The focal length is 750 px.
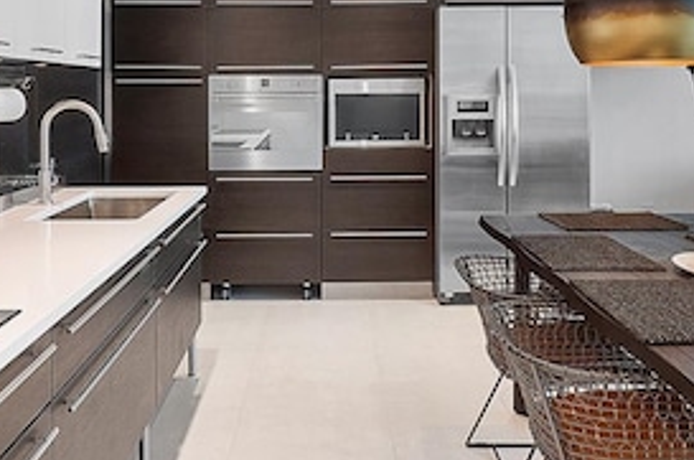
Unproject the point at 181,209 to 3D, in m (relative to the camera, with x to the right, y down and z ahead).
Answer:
(-0.70, -0.10, 3.17)

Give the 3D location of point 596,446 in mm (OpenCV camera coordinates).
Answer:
(638, 540, 2066)

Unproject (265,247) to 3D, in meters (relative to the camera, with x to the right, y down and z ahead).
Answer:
(-0.57, 0.10, 5.27)

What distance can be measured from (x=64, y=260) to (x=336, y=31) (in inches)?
129

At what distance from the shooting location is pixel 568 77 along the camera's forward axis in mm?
4941

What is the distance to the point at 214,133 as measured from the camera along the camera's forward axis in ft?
16.8

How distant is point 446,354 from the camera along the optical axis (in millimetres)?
4270

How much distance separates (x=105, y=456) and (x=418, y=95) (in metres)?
3.52

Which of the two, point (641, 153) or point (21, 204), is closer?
point (21, 204)

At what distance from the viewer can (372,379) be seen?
390 cm

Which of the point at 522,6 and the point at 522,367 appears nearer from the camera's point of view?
the point at 522,367

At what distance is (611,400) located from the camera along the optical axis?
7.53 ft

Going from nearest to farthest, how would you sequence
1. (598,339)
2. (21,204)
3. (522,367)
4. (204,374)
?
(522,367)
(598,339)
(21,204)
(204,374)

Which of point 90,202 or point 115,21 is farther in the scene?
point 115,21

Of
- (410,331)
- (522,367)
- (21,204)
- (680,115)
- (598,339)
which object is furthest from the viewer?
(680,115)

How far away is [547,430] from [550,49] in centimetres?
343

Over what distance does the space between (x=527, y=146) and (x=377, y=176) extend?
1.03 m

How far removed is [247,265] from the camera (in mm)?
5290

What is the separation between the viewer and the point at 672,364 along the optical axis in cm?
168

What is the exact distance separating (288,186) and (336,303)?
33.8 inches

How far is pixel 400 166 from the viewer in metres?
5.21

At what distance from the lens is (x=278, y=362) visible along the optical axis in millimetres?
4130

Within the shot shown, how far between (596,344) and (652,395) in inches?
18.1
